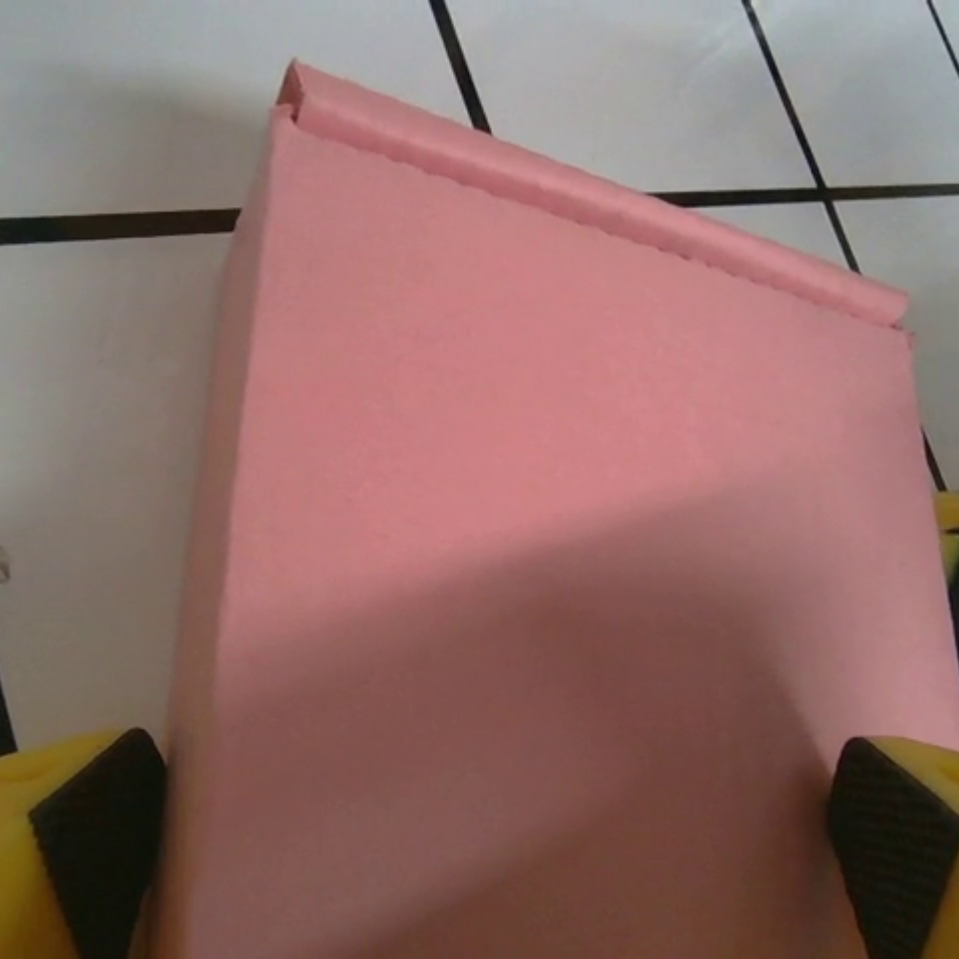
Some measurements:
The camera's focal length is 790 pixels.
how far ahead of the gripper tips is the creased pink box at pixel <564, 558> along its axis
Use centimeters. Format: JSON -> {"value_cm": 0.6}
